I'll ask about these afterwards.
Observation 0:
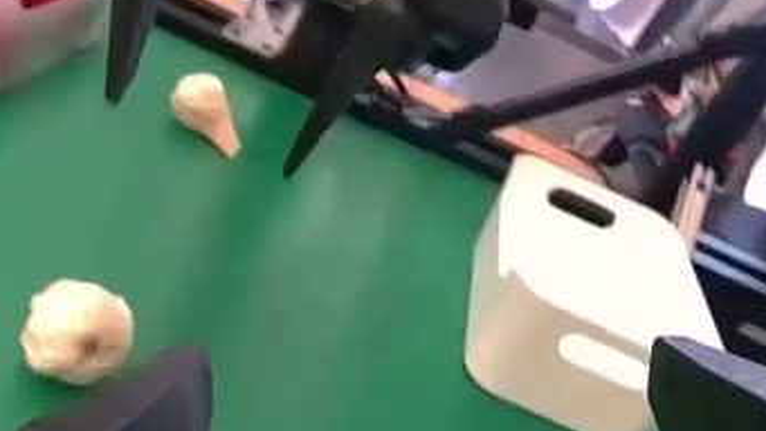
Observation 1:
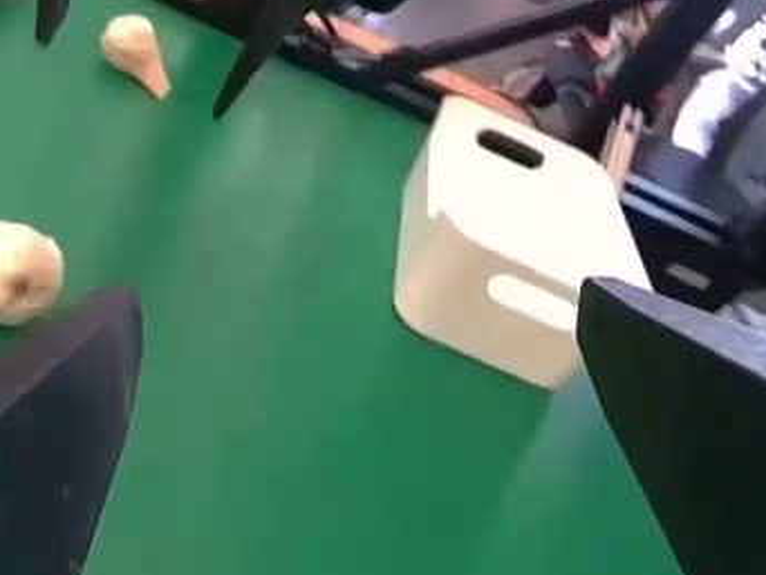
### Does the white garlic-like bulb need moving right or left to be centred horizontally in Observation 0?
right

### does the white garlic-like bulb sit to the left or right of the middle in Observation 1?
left

